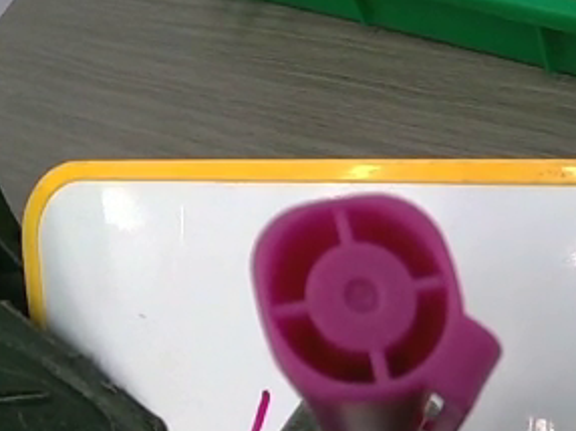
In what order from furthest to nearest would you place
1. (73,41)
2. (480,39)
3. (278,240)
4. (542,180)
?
(73,41) → (480,39) → (542,180) → (278,240)

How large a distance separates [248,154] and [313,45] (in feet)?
0.269

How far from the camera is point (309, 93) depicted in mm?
483

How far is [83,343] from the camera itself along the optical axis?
0.806 feet

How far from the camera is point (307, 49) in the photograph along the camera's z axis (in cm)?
50.4

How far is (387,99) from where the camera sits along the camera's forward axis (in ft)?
1.487

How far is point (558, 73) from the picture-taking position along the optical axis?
16.10 inches

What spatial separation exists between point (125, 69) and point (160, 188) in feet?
1.215

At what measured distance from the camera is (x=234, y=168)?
0.211 m

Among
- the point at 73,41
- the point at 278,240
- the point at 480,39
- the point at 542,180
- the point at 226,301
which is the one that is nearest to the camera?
the point at 278,240

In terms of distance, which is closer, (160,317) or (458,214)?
(458,214)

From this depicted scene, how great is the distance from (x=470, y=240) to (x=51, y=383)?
129 mm

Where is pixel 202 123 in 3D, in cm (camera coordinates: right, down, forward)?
(-5.2, -5.6, 51.2)

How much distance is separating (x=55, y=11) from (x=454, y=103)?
360mm

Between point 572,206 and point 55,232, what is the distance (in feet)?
0.505

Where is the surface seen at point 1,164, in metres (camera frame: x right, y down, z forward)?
(-0.197, -0.034, 0.583)

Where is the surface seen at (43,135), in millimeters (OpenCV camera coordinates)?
(-167, -53, 579)

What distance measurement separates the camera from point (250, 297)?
0.212m

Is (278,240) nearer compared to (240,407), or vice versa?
(278,240)

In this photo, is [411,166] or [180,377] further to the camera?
[180,377]

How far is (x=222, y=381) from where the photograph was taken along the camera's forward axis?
22.0 cm

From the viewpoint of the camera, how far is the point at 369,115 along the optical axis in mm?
453

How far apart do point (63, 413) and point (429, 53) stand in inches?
12.09
